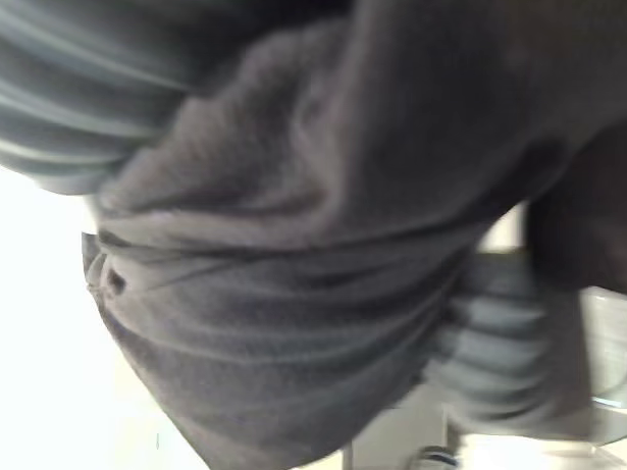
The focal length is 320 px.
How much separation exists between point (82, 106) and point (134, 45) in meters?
0.02

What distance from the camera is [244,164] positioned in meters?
0.09

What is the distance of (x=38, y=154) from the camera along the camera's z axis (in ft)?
0.28

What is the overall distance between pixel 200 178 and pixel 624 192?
168mm

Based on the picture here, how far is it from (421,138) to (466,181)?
0.03m

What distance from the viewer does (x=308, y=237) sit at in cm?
7.9

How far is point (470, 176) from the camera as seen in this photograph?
7.1cm

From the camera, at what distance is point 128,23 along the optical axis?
0.06 meters

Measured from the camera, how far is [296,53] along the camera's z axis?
3.11 inches

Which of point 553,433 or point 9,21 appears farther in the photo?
point 553,433

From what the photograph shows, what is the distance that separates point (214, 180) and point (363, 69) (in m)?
0.04

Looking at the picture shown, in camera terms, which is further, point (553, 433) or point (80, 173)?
point (553, 433)

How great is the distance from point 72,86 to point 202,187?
32 millimetres

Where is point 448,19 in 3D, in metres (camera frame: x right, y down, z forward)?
(0.035, -0.056, 0.090)

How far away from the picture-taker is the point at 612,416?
193 mm

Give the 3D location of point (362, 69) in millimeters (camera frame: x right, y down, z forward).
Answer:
(11, -37, 76)

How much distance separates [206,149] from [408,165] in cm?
4.8

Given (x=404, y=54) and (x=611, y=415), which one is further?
(x=611, y=415)

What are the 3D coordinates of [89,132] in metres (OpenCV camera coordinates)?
(-0.054, -0.025, 0.076)

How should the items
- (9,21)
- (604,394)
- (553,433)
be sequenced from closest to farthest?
(9,21)
(553,433)
(604,394)

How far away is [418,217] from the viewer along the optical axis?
6.2 centimetres

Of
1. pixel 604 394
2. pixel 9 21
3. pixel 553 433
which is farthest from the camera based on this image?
pixel 604 394

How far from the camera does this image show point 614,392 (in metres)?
0.19
